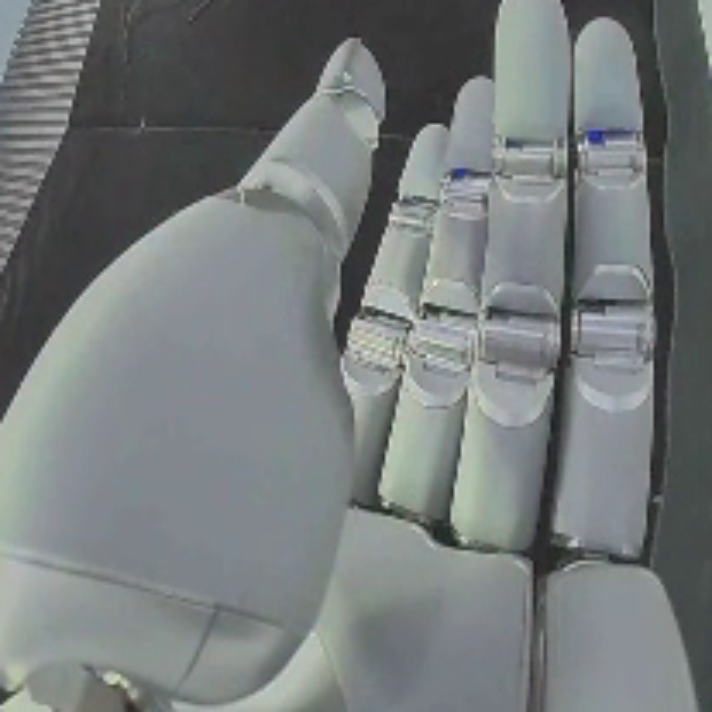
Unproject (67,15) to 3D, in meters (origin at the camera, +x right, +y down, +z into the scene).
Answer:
(-0.938, -0.868, 1.156)

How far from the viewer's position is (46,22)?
3.920 ft

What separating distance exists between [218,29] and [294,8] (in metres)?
0.19

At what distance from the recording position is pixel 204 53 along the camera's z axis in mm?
880

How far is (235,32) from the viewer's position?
858mm

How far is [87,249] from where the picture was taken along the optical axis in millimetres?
931

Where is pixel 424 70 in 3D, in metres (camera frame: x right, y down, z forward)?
(0.125, -0.378, 0.724)

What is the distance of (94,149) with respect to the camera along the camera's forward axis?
3.191ft

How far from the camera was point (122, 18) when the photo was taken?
0.98 m

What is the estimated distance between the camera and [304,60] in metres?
0.80

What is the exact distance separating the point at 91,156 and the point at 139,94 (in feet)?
0.59

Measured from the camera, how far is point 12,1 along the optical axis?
1.31 m

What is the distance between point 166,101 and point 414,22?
1.817 ft

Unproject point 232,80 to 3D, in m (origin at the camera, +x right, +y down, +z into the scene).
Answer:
(-0.245, -0.442, 0.848)

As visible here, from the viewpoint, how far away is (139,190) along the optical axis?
0.90m
